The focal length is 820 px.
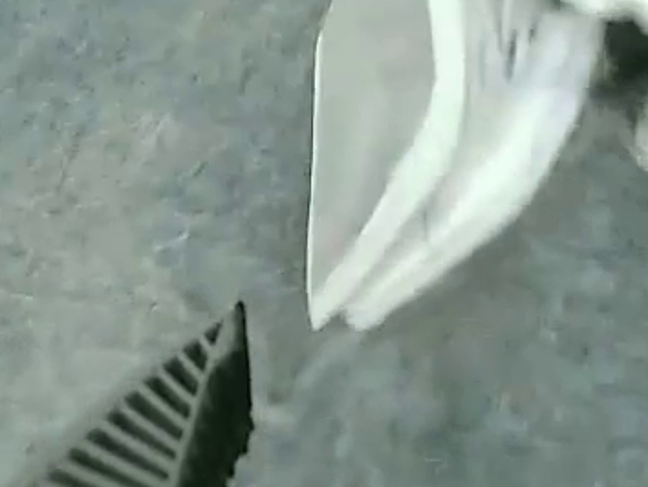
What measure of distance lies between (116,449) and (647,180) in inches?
9.31

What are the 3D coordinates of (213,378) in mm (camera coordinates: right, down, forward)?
(-14, 18, 109)

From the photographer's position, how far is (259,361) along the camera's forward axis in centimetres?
31.4

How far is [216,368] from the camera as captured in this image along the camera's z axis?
0.110 meters

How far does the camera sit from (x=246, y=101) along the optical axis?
331 millimetres

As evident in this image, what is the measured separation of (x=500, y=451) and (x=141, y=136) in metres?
0.188

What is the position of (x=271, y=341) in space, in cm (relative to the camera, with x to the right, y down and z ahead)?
(-2.0, 3.7, 31.3)

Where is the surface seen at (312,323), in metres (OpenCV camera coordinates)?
(-0.004, 0.030, 0.310)

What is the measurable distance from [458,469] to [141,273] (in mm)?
144

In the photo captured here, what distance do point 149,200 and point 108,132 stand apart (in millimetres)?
37

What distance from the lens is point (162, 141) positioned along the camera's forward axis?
0.340 m

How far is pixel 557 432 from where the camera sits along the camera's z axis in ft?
0.914

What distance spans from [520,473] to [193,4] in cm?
22.5

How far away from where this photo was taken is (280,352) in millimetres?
312

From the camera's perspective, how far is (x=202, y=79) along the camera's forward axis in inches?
13.34

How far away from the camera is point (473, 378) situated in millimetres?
290

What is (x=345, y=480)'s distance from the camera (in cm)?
29.8

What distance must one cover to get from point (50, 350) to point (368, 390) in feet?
0.442
